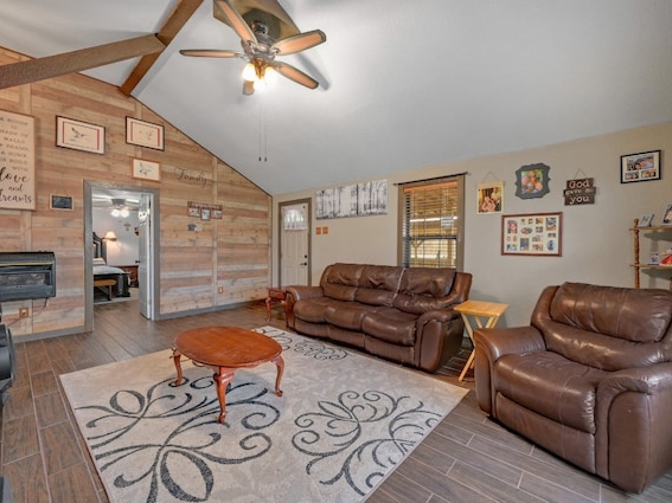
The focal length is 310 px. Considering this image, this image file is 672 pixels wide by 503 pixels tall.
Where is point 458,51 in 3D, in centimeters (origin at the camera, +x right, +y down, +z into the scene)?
(105, -172, 265)

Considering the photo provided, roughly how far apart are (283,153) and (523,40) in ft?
11.4

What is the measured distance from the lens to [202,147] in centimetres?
549

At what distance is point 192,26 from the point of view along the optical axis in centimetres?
323

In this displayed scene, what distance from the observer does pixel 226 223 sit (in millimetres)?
5850

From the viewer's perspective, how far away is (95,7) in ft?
10.1

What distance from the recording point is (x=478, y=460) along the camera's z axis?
1.84 metres

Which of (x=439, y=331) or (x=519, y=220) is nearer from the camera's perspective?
(x=439, y=331)

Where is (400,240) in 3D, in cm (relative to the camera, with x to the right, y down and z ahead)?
(95, -16, 456)

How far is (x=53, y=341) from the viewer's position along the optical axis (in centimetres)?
392

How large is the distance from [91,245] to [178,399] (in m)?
3.14

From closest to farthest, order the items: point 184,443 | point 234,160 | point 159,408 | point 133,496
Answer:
point 133,496, point 184,443, point 159,408, point 234,160

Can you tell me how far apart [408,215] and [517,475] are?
333 cm

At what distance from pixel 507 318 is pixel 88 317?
18.1 ft

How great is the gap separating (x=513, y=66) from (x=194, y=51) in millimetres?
2688

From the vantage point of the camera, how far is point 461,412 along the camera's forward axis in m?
2.37

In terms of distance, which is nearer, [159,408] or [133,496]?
[133,496]

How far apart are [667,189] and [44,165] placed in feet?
22.5

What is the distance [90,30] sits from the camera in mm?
3433

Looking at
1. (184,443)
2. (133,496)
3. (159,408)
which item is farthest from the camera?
(159,408)

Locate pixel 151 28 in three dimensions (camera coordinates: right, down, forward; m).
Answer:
(-2.01, -2.43, 3.40)

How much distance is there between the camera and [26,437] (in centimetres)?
201

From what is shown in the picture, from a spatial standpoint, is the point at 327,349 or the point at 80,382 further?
the point at 327,349
